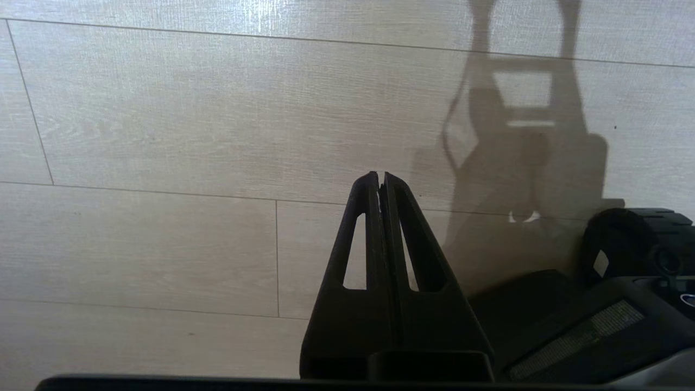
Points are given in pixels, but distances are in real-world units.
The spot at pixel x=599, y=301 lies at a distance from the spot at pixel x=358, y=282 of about 11.5 inches.
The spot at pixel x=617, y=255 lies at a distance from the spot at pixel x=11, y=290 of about 33.2 inches.
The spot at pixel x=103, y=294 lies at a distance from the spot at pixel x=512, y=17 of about 26.3 inches.
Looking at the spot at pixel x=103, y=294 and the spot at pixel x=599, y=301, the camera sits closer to the spot at pixel x=599, y=301.
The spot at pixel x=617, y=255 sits 15.8 inches from the camera.
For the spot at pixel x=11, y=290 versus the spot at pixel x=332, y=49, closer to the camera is the spot at pixel x=332, y=49.
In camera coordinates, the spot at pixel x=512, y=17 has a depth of 15.0 inches.
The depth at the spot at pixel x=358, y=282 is 20.1 inches.
